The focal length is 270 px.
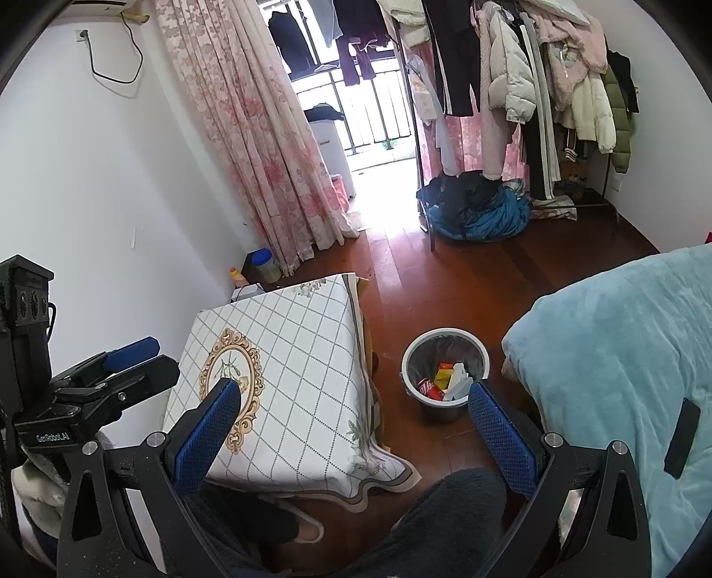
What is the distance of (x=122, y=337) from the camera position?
696 millimetres

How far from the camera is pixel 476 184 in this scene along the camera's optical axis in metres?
1.233

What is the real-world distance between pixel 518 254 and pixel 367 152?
2.034m

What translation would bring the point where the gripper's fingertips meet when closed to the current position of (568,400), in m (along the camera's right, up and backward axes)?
(0.346, -0.123, -0.197)

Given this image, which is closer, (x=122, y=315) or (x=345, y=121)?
(x=122, y=315)

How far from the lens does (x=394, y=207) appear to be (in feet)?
6.111

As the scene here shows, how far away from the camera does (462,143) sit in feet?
4.186

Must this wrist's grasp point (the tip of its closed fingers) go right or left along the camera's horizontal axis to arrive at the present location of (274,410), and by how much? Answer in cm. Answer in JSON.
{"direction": "left", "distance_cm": 17.8}

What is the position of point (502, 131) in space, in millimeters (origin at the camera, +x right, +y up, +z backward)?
(694, 808, -974)

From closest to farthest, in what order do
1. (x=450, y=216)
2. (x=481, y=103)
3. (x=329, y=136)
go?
(x=481, y=103) < (x=450, y=216) < (x=329, y=136)

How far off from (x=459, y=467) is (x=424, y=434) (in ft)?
0.569

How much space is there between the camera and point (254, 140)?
1.110 meters

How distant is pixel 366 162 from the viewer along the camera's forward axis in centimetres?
258.2

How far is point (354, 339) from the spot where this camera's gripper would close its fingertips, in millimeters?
553

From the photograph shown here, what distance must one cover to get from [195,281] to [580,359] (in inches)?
57.53

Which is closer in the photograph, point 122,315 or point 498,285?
point 122,315

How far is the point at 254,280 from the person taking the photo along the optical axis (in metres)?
1.662

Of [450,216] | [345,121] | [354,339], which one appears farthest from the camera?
[345,121]

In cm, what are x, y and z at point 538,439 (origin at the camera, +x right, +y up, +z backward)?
(5.9, -4.4, -6.6)

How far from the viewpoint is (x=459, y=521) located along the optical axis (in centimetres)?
26.5

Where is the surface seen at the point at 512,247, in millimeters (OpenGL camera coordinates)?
(849, 295, -1292)

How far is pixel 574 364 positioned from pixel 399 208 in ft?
5.523

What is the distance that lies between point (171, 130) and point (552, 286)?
2127 millimetres

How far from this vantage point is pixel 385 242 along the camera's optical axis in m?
1.597

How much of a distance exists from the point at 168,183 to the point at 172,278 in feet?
1.628

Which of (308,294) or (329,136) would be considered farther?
(329,136)

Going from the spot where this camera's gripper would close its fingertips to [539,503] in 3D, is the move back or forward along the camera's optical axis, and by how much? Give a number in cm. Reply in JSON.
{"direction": "back", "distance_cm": 8.7}
